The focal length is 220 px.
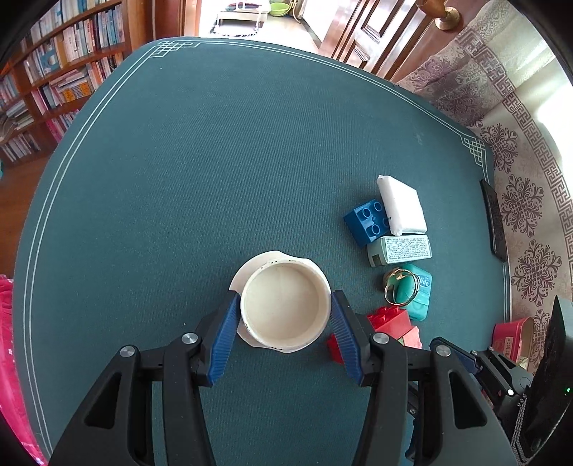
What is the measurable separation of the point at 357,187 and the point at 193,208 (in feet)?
0.508

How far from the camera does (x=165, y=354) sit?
64 millimetres

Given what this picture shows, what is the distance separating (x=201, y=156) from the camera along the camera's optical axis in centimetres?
17.6

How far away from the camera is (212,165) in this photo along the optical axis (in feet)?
0.580

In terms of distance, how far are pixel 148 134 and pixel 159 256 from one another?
0.413 feet

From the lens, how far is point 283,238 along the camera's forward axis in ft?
0.571

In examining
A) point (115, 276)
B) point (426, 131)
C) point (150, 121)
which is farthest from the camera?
point (426, 131)

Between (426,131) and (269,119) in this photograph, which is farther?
(426,131)

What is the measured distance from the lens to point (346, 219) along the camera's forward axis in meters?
0.188

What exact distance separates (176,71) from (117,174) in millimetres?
168

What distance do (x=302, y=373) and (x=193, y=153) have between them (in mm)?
207

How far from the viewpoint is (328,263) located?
17.7 centimetres

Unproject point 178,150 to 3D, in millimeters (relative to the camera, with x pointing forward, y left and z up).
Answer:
(173, 96, 81)

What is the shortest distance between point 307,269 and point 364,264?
0.288ft

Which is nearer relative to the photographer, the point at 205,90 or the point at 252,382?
the point at 252,382

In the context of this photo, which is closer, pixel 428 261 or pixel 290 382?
pixel 290 382

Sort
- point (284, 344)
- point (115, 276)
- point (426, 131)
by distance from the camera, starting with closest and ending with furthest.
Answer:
point (284, 344), point (115, 276), point (426, 131)

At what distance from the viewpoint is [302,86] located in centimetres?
23.6

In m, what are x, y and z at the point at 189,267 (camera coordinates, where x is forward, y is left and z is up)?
(0.151, 0.069, -0.020)

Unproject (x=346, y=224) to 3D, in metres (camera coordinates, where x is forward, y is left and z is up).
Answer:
(0.190, -0.057, 0.014)

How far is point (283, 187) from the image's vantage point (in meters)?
0.186

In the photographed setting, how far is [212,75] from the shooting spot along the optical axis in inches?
8.24

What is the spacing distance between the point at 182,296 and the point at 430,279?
8.79 inches
